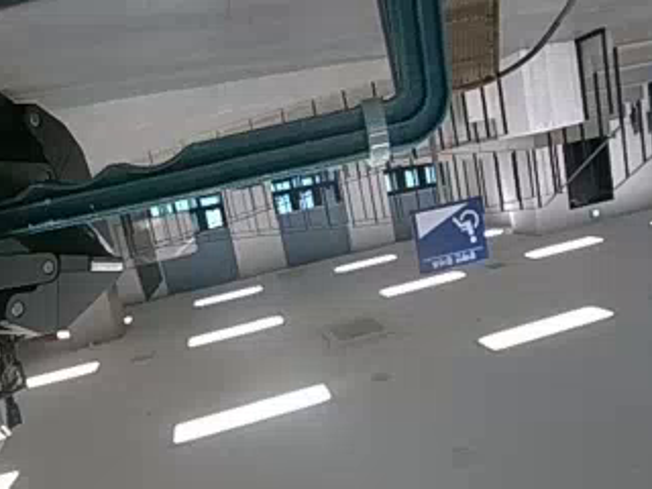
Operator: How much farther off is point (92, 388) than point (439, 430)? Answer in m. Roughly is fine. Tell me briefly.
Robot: 1.8 m more distance.
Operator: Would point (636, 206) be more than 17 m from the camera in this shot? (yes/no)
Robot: No
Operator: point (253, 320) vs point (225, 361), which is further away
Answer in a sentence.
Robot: That's point (253, 320).
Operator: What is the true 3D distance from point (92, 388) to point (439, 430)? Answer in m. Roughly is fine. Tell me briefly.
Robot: Roughly 3.8 m.
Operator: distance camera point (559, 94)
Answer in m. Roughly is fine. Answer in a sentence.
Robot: Its depth is about 4.6 m.
